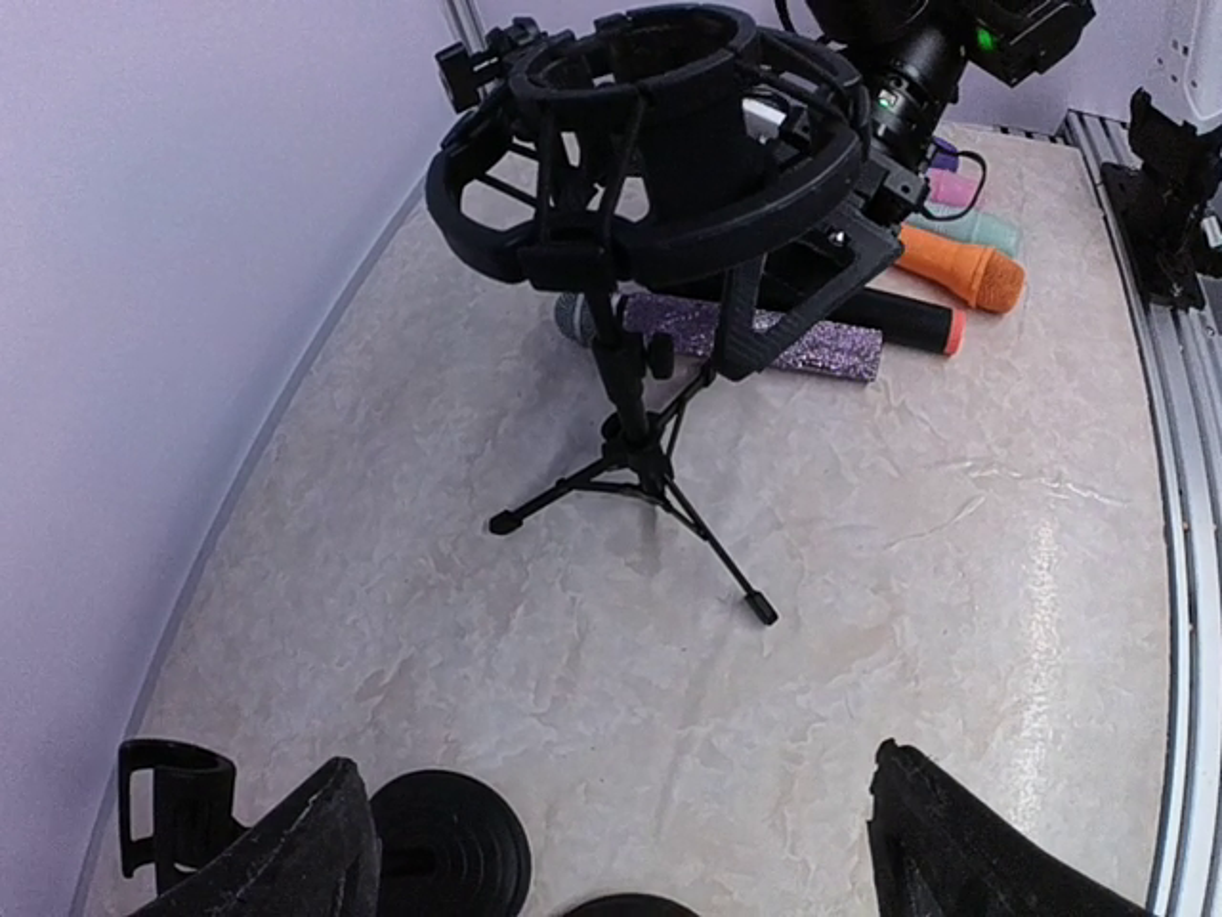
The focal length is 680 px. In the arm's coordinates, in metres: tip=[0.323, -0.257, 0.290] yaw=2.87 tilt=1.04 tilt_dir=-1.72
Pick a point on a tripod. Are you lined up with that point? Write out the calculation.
Tripod: at (634, 434)
Going straight down, the gripper lands at: (726, 826)
Gap right in the picture ≈ -0.027 m
Gap up in the picture ≈ 0.199 m
Picture right, in the arm's axes = (cos(yaw), sin(yaw)) = (cos(2.87), sin(2.87)) = (-0.963, 0.268)
Picture up, in the arm's axes = (-sin(yaw), cos(yaw)) = (-0.268, -0.963)
Move = gap right × picture right + gap up × picture up = -0.027 × (-0.963, 0.268) + 0.199 × (-0.268, -0.963) = (-0.027, -0.199) m
Goal = tip + move = (0.323, -0.257) + (-0.027, -0.199) = (0.296, -0.456) m
Distance to move = √((-0.027)² + (-0.199)²) = 0.201 m
Lined up (within 0.02 m)? 0.201 ≥ 0.02, so no
